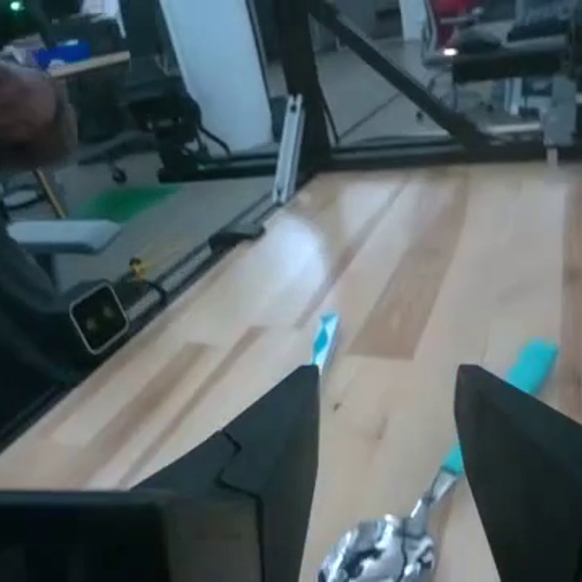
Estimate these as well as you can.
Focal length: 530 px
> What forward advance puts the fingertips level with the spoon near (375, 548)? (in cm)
6.3 centimeters
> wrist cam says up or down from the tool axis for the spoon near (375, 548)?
down
